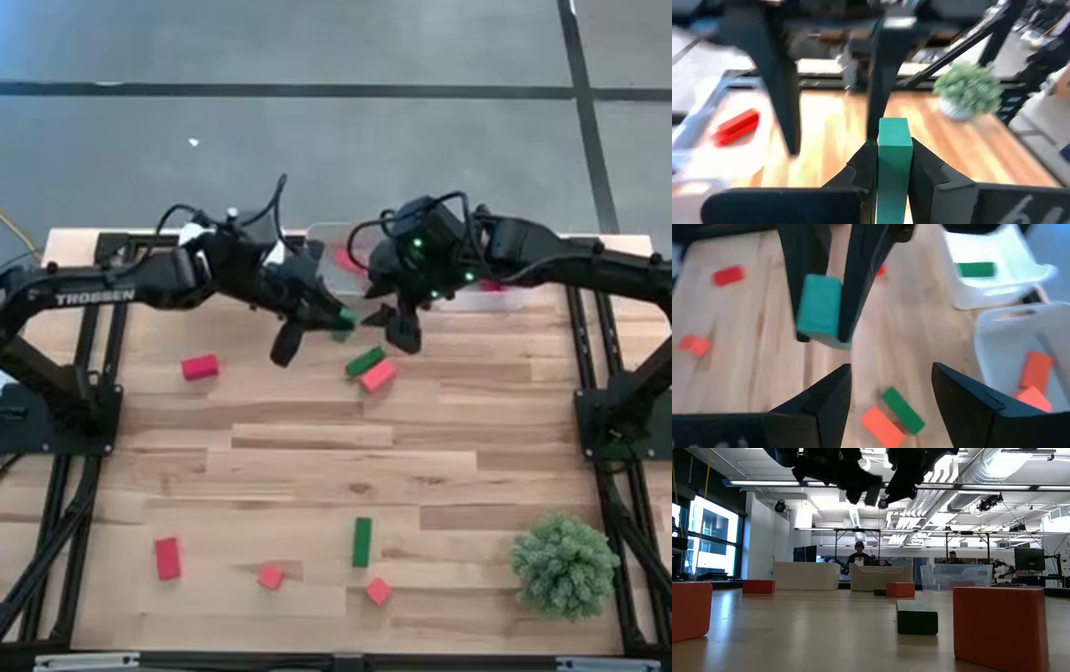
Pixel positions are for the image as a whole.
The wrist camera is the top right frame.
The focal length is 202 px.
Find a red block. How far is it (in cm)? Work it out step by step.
Pixel: (734, 127)
Edges: (731, 119), (741, 137)
Size in pixels = √((741 − 731)² + (137 − 119)²) = 21 px
Actual size ≈ 4.1 cm
Depth = focal length × actual size / size in pixels = 202 × 4.1 / 21 = 39.4 cm
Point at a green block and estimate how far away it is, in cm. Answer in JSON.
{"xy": [894, 148], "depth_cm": 8.2}
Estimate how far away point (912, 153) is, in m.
0.09
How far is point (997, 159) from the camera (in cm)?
44.8
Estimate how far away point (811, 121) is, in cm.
46.7
